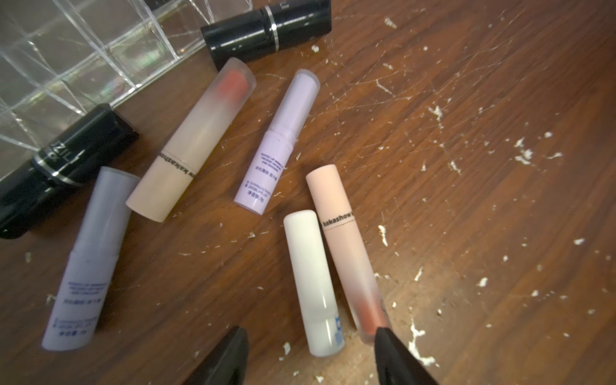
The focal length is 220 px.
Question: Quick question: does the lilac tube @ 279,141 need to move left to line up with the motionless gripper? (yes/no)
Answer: no

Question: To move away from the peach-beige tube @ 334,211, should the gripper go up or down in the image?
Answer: down

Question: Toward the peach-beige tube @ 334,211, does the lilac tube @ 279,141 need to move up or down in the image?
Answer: down

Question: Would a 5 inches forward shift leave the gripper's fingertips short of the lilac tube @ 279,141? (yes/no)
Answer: no

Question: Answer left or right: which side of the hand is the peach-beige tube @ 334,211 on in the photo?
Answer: right

